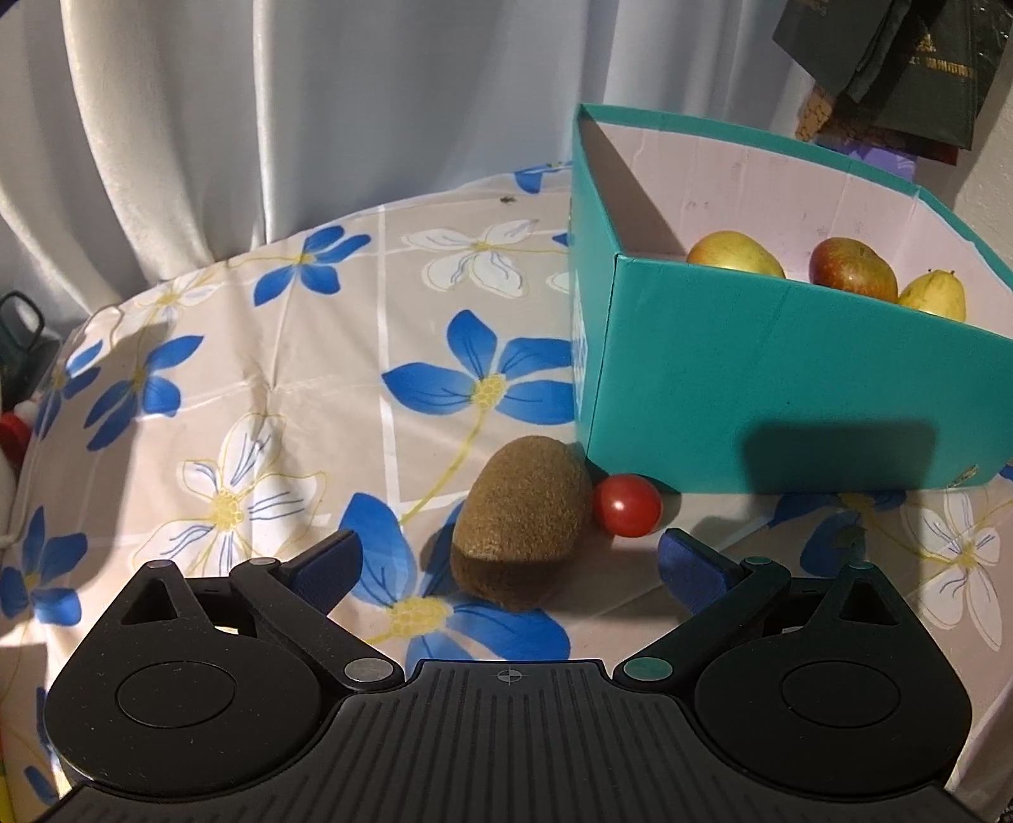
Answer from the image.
In the real world, how wide is the kiwi? In cm, please.
Something like 4.0cm.
how far apart the kiwi located at (525, 513) and the tomato located at (627, 504)
In cm, please.
Straight line: 4.4cm.
